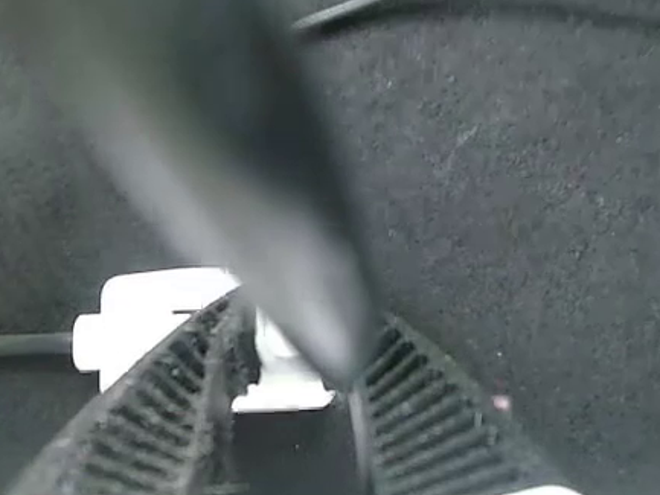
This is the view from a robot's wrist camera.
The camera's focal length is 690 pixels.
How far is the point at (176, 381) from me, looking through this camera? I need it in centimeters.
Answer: 10.5 cm
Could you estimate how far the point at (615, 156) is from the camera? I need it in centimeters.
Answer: 17.5 cm
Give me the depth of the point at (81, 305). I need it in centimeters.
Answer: 16.2 cm
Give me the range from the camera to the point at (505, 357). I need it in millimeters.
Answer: 167 mm
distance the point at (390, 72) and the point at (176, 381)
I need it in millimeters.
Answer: 101 mm
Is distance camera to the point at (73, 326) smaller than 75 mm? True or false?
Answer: false
